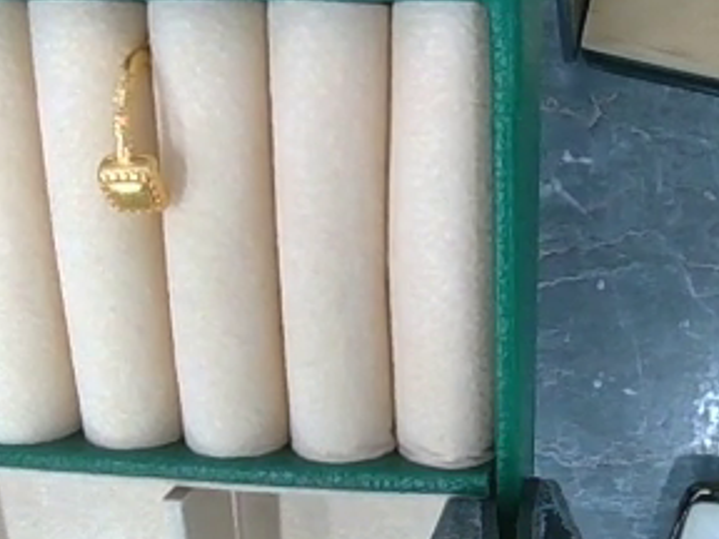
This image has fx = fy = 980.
What's the camera depth reading for pixel x=355, y=168?
Answer:
12.6 centimeters
Find the distance between pixel x=320, y=245 and the camera.
Answer:
12.8 centimeters
If you stretched a string from pixel x=320, y=245 straight to pixel x=355, y=168, how long would it be?
Answer:
1.1 centimeters
